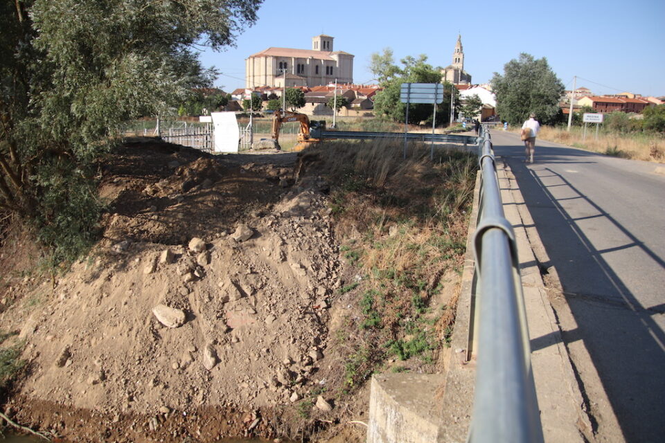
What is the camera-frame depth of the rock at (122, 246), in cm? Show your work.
Edges: (112, 251), (131, 242)
True span across the line of sight ≈ 33.7 cm
Span in the image = sqrt((131 - 112)^2 + (251 - 242)^2) = 21 px
Focal length ≈ 520 px
Depth = focal length * true span / span in the image = 520 * 33.7 / 21 = 834.5 cm
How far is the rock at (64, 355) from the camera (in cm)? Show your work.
Edges: (69, 347), (57, 366)
True span across the line of sight ≈ 32.2 cm
Span in the image = sqrt((69 - 57)^2 + (366 - 347)^2) = 22 px
Depth = focal length * true span / span in the image = 520 * 32.2 / 22 = 761.1 cm
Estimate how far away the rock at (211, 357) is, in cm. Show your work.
Edges: (210, 344), (210, 370)
True span across the line of sight ≈ 36.3 cm
Span in the image = 370 - 344 = 26 px
Depth = focal length * true span / span in the image = 520 * 36.3 / 26 = 726.0 cm
